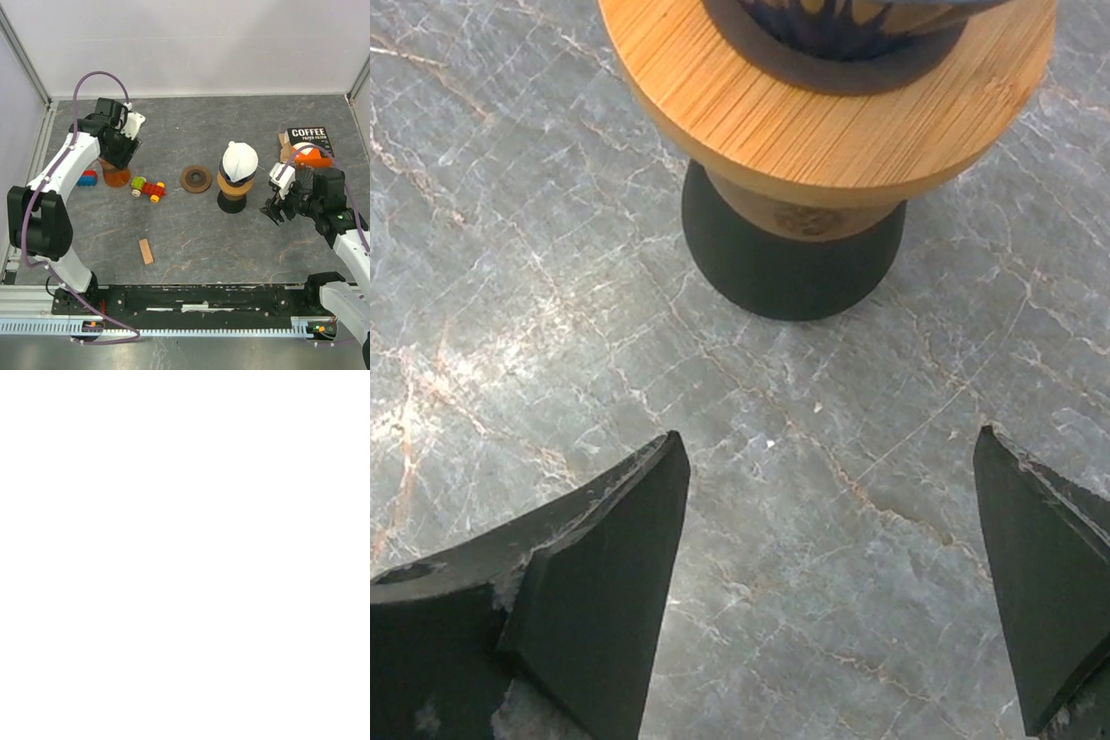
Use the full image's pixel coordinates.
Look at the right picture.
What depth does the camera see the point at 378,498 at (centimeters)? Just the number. 26.6
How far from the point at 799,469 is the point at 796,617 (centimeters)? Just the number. 5.7
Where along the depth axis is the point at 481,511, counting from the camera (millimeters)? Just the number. 265
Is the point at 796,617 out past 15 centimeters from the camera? yep
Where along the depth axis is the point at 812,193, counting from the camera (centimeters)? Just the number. 13.6
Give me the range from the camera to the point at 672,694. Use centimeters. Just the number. 25.4
